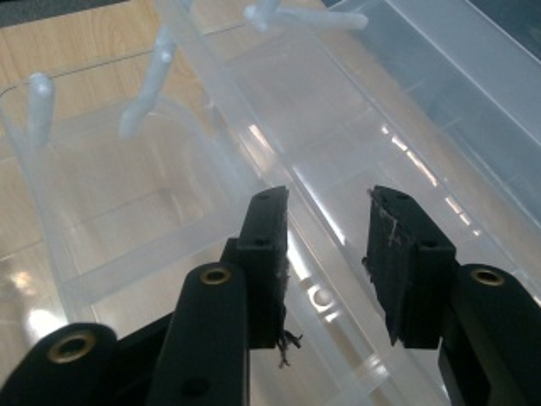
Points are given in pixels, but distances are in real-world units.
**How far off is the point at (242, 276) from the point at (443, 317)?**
43 millimeters

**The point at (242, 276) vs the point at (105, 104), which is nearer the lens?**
the point at (242, 276)

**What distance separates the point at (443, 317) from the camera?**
74 millimeters

